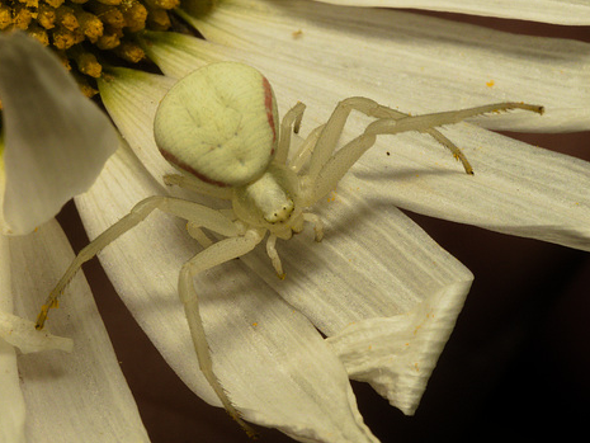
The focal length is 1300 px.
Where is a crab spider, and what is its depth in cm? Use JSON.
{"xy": [253, 173], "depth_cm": 5.2}
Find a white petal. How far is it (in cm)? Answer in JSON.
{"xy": [236, 333], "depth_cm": 5.1}
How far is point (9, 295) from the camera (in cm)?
5.1
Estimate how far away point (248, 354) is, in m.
0.051
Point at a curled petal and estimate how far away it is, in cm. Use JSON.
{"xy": [372, 283], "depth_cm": 5.2}
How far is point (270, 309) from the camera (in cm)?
5.2
